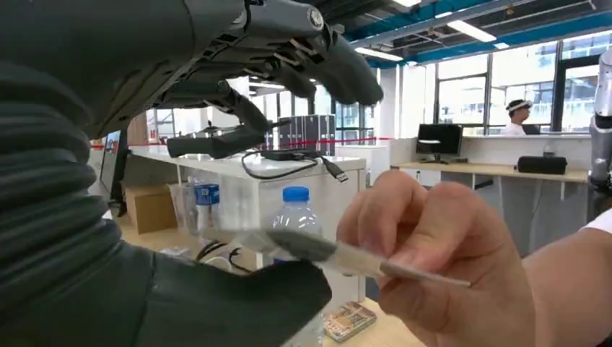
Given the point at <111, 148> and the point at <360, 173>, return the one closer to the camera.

The nearer one is the point at <360, 173>.

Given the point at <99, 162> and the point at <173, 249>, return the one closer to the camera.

The nearer one is the point at <173, 249>.

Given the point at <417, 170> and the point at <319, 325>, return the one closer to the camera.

The nearer one is the point at <319, 325>.

